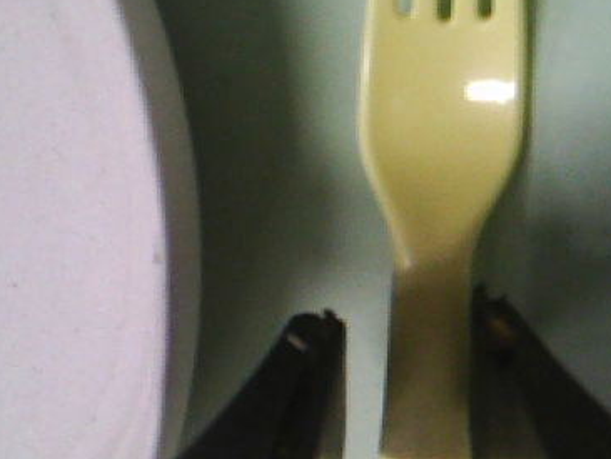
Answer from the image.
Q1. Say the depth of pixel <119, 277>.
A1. Approximately 17 cm.

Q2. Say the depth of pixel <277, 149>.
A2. Approximately 14 cm.

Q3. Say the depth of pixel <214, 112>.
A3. Approximately 15 cm.

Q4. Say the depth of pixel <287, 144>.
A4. Approximately 14 cm.

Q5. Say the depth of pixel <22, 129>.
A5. Approximately 17 cm.

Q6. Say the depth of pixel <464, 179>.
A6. Approximately 12 cm.

